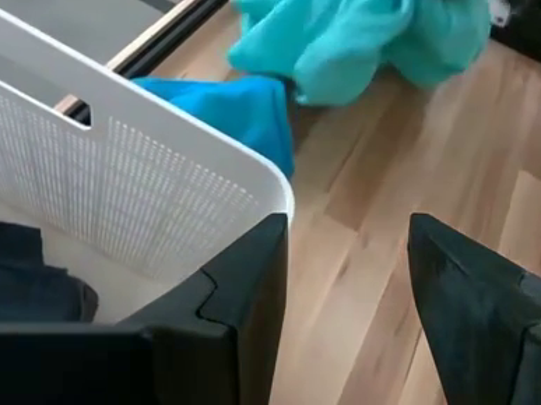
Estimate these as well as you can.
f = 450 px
[request] Given that the turquoise garment seen at <347, 13> won't move, must the bright blue garment seen at <239, 105> go left or right to reach it?
[reply] Right
[request] Using the bright blue garment seen at <239, 105> as the anchor, which vertical direction in the image is the turquoise garment seen at <347, 13>? Answer up or down.
[reply] Up
[request] Would a 20 centimetres advance along the gripper axis move the fingertips beyond the level of the bright blue garment seen at <239, 105>? Yes or no?
[reply] No
